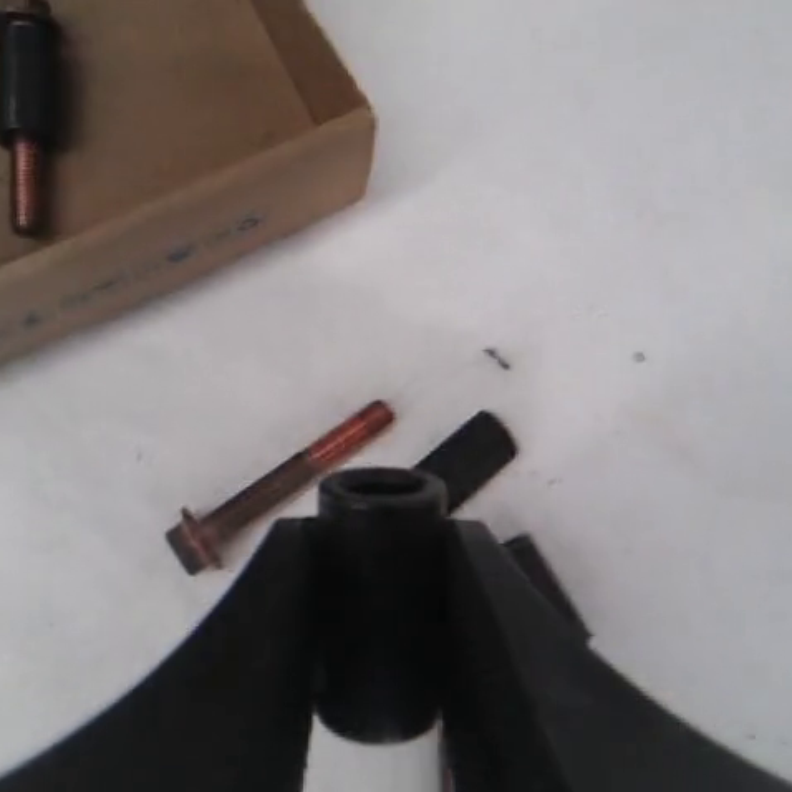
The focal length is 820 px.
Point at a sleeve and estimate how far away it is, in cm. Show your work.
Location: (380, 663)
Edge pixels: (376, 468), (376, 743)
Apparent size = 743 - 468 = 275 px
Actual size ≈ 3.6 cm
Depth = focal length × actual size / apparent size = 820 × 3.6 / 275 = 10.7 cm
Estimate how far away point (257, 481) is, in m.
0.251
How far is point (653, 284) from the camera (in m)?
0.293
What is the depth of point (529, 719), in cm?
6.9
